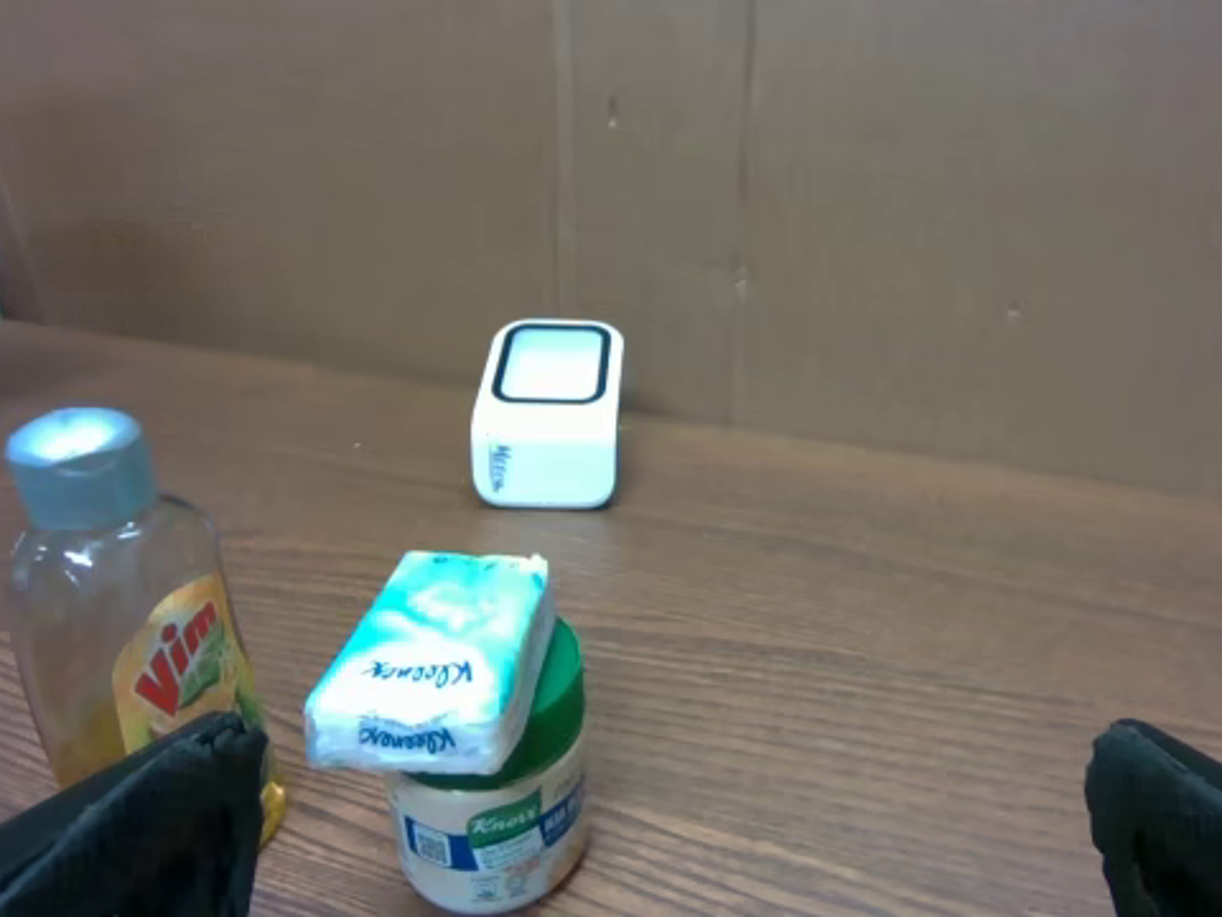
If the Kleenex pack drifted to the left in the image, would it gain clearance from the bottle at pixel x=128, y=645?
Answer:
No.
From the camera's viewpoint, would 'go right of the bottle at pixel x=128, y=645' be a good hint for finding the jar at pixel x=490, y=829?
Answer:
Yes.
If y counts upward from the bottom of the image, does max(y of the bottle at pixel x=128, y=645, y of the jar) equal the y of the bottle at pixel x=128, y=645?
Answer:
Yes.
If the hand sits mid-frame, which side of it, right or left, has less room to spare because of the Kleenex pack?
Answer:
Left.
